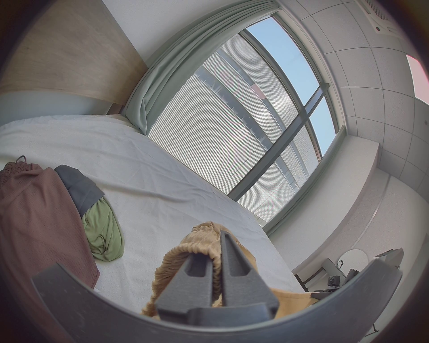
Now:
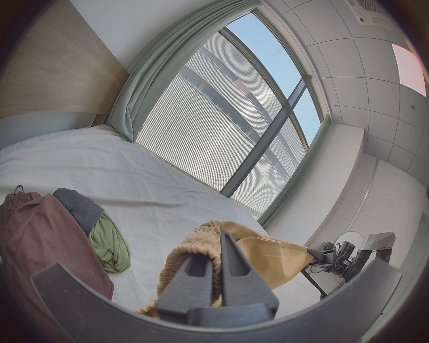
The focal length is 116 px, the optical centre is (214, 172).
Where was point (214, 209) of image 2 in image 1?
[220, 211]
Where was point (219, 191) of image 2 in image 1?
[226, 195]
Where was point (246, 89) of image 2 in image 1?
[262, 94]
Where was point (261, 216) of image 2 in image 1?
[266, 225]
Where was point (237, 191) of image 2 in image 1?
[244, 197]
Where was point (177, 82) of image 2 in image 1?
[194, 82]
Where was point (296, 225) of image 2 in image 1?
[301, 239]
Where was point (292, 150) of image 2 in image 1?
[304, 160]
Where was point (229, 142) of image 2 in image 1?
[241, 146]
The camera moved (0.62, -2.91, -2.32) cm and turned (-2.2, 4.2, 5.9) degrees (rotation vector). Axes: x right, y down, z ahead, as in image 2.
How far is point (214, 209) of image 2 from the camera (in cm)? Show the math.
Same point in image 1: (220, 211)
Lens distortion: small
Corrected for the turn = (220, 211) rotated by (2.2, -4.2, -5.9) degrees = (215, 206)
Shift in y = 206 − 209 = -3 px, too small to triangulate
Depth ≈ 89.3 cm
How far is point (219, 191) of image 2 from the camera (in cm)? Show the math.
Same point in image 1: (226, 195)
Lens distortion: small
Corrected for the turn = (226, 195) rotated by (2.2, -4.2, -5.9) degrees = (219, 189)
Shift in y = 189 − 191 = -2 px, too small to triangulate
Depth ≈ 159.4 cm
